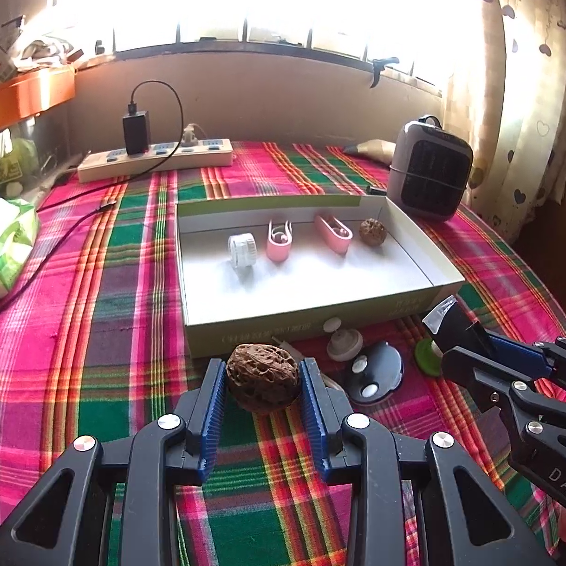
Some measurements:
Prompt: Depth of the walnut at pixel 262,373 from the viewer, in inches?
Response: 4.1 inches

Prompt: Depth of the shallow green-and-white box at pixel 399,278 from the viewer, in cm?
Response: 25.6 centimetres

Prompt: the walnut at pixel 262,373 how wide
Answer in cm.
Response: 2.8 centimetres

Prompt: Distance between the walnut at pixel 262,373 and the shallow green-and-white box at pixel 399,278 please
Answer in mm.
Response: 208 millimetres

